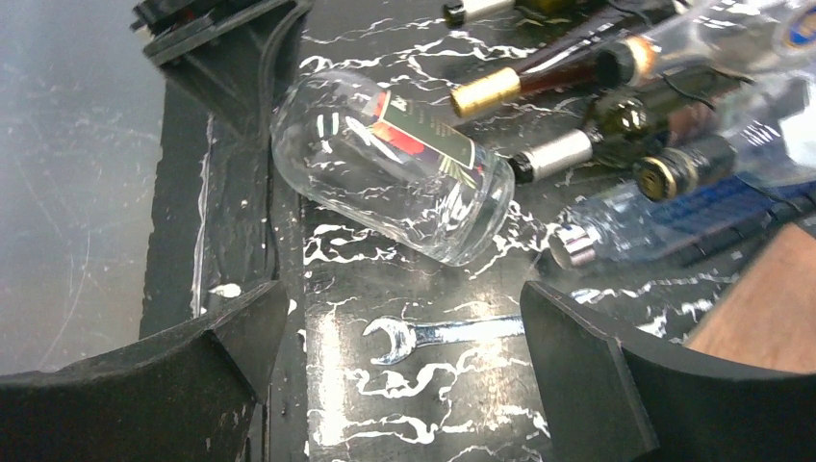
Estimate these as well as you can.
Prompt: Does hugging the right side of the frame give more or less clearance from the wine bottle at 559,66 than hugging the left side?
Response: less

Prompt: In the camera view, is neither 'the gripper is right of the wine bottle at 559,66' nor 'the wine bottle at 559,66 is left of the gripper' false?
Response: no

